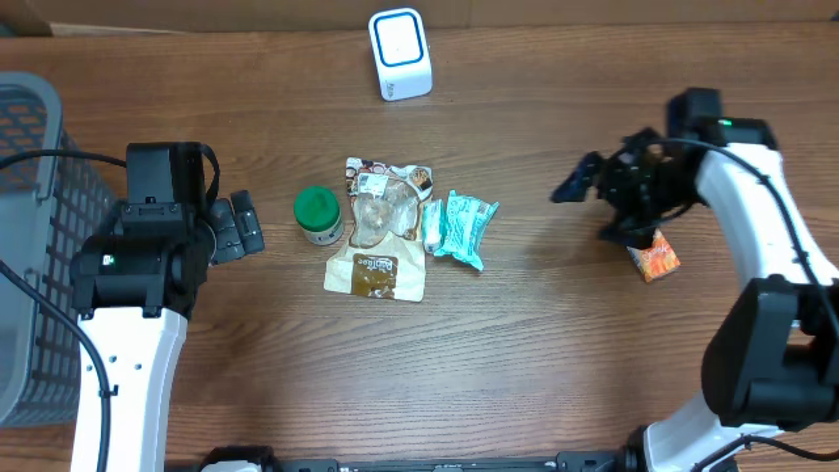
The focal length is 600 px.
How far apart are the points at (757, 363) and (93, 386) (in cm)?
48.2
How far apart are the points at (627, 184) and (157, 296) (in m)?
0.551
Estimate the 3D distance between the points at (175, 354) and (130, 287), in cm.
6.2
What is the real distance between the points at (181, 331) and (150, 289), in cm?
4.4
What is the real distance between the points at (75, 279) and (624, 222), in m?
0.602
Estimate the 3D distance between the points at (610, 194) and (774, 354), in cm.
31.6
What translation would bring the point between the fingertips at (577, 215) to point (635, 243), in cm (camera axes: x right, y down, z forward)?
6.4, 3.8, -4.7
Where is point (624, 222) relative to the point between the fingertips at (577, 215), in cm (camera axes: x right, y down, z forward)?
3.7, 1.1, -8.4
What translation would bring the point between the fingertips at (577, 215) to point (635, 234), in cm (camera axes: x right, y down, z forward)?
5.5, 2.6, -7.0
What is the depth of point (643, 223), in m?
0.754
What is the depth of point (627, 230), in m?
0.766
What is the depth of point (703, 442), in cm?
56.6
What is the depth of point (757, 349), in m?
0.450
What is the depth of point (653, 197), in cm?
70.7
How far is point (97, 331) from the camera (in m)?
0.422
